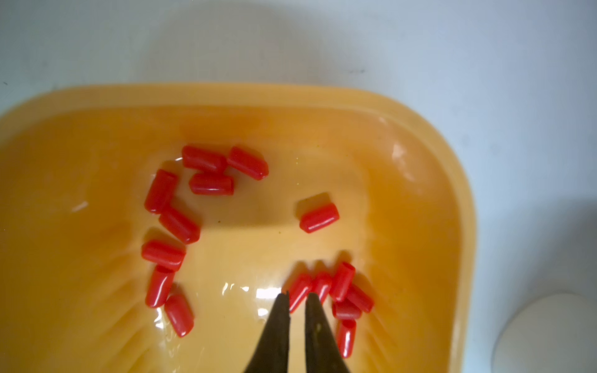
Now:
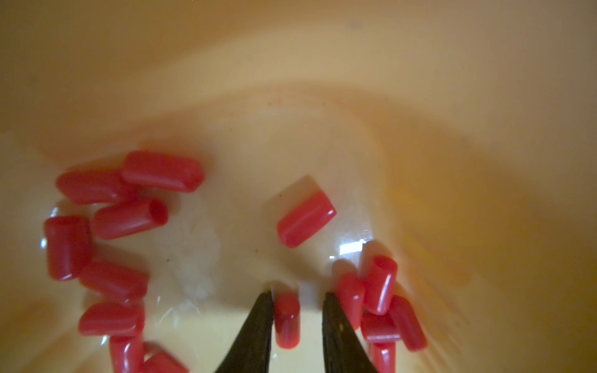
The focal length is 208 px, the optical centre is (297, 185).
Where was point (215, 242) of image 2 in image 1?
[256, 218]
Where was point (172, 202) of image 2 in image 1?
[239, 183]
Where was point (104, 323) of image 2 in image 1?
[161, 253]
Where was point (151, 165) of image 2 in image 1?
[243, 157]
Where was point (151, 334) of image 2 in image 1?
[180, 277]
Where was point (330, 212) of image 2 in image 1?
[336, 217]
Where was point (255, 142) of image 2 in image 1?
[303, 163]
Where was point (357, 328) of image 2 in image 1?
[331, 308]
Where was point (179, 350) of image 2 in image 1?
[196, 295]
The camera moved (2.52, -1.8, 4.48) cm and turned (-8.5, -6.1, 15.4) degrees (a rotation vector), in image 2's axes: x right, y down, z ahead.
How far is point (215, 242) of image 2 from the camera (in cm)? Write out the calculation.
In image 1: (256, 218)
Lens distortion: small
With the camera's turn undone = (256, 218) rotated by (8.5, 6.1, -15.4) degrees = (285, 193)
Shift in x = 285 - 215 = 70 px
Pixels from centre = 285 - 297 = -12 px
Depth = (focal length * move right - pixels from centre * move ahead) / shift = (208 * 2.52 - (-12) * 4.48) / 70 = (524.16 - (-53.76)) / 70 = 577.92 / 70 = 8.3 cm
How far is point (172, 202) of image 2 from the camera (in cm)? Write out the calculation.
In image 1: (239, 183)
Lens distortion: small
With the camera's turn undone = (239, 183) rotated by (8.5, 6.1, -15.4) degrees = (259, 165)
Shift in x = 259 - 172 = 87 px
Pixels from centre = 259 - 297 = -38 px
Depth = (focal length * move right - pixels from centre * move ahead) / shift = (208 * 2.52 - (-38) * 4.48) / 87 = (524.16 - (-170.24)) / 87 = 694.4 / 87 = 8.0 cm
